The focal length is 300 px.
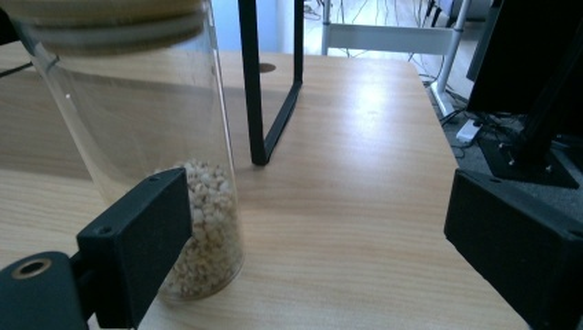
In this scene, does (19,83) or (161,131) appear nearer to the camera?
(161,131)

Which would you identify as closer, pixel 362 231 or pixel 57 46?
pixel 57 46

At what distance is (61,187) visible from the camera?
25.1 cm

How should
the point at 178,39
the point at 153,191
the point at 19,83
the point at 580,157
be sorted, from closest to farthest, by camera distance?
the point at 153,191, the point at 178,39, the point at 19,83, the point at 580,157

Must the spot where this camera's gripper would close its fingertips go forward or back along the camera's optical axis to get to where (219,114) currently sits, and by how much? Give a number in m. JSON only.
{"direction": "forward", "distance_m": 0.019}

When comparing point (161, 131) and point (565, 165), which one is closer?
point (161, 131)

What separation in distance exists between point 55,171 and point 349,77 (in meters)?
0.38

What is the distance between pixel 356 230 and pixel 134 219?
17.4cm

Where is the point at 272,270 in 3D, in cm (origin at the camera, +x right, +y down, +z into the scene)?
(-1.1, 6.6, 18.9)

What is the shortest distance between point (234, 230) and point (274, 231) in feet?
0.17

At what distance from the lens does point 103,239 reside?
59mm

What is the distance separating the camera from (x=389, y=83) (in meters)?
0.43

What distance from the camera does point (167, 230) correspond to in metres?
0.08

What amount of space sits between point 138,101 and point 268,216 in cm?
14.2

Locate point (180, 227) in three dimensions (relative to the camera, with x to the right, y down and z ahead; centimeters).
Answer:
(-3.4, 1.9, 9.2)

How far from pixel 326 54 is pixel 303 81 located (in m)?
1.54

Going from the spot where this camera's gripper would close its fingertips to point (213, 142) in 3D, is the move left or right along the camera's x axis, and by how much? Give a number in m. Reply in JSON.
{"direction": "left", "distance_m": 0.042}

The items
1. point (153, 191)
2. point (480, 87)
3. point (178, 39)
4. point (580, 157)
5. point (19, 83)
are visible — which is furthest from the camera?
point (580, 157)

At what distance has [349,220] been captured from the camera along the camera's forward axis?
22.3 centimetres

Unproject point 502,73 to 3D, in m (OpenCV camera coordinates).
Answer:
(0.855, -0.370, 1.190)

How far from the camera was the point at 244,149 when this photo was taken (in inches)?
11.70

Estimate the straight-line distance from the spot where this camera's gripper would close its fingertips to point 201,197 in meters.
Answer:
0.06

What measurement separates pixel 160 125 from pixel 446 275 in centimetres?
18.5

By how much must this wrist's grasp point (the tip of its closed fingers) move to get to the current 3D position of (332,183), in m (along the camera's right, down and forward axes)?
(0.027, 0.007, 0.143)

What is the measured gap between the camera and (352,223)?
0.722 ft

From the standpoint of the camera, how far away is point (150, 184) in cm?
8.4

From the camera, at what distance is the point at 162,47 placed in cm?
9.7
